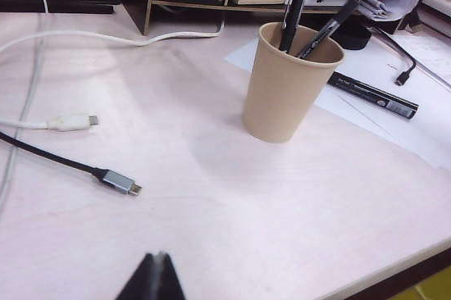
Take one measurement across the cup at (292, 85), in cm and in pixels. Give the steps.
Physical size ≈ 10.8 cm
Opposite edges: (281, 142), (304, 27)
Size in pixels = √((304 − 281)² + (142 − 27)²) = 117 px
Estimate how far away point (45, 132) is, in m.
0.301
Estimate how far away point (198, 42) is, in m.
0.490
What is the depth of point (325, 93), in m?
0.452
